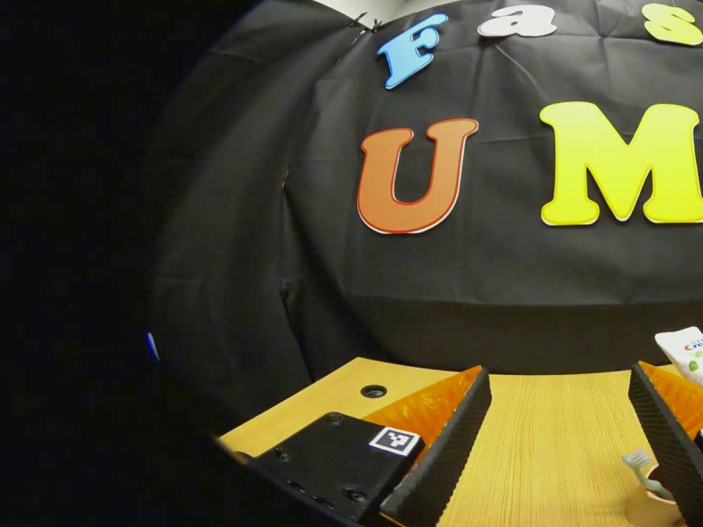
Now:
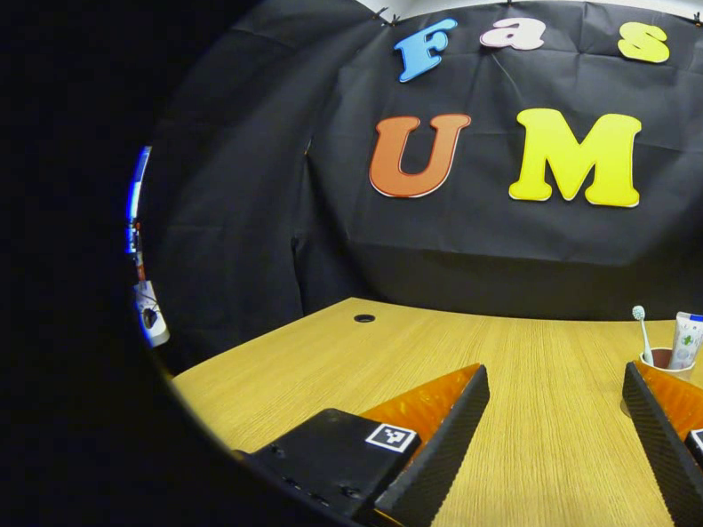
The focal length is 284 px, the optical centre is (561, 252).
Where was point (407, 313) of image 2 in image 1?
hidden
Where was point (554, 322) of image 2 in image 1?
hidden
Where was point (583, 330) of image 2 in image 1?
hidden
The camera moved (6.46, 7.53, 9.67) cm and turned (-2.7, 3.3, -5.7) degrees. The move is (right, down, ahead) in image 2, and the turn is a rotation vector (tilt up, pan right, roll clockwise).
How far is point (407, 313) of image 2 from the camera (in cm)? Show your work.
Match in image 1: hidden, so can't triangulate
Estimated depth ~ 49.4 cm
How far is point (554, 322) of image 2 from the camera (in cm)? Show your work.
Match in image 1: hidden, so can't triangulate
Estimated depth ~ 54.8 cm
